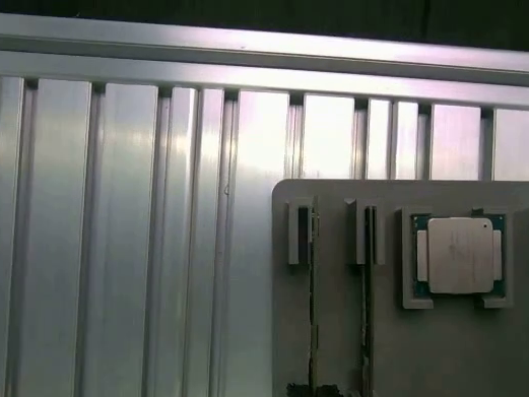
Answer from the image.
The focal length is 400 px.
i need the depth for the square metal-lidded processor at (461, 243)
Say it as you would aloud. Nine inches.
